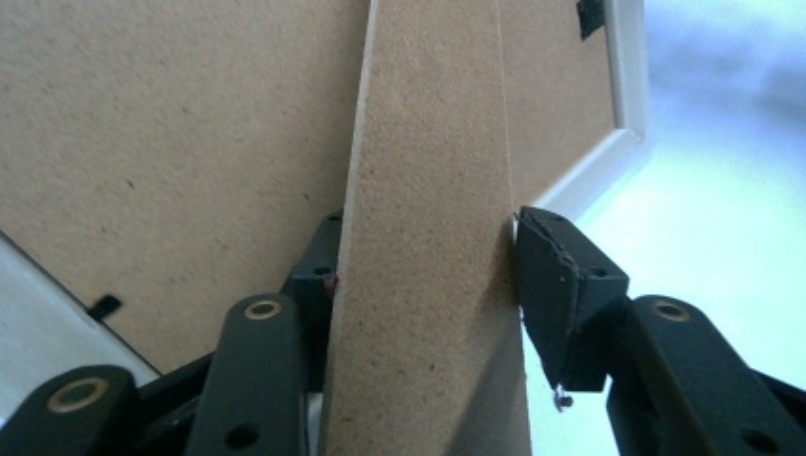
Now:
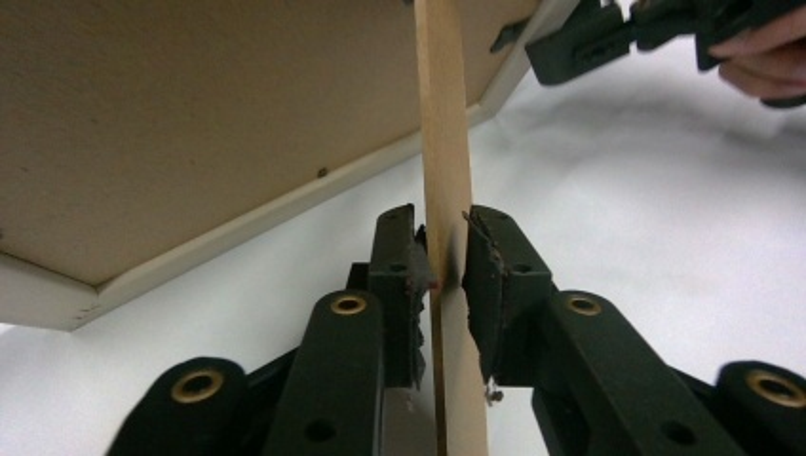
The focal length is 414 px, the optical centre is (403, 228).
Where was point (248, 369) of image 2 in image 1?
hidden
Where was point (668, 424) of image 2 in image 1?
on the gripper
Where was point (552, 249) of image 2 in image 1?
hidden
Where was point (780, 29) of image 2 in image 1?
out of view
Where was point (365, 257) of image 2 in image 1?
hidden
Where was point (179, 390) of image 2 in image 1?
on the gripper
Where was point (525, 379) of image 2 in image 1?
on the gripper
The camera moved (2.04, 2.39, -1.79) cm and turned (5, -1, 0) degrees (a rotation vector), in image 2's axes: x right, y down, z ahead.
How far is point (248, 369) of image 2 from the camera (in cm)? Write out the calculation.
Match in image 1: hidden, so can't triangulate
Depth by eye ≈ 17.1 cm
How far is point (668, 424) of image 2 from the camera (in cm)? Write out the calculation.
Match in image 1: it moves with the camera, so can't triangulate
Depth by eye ≈ 4.8 cm
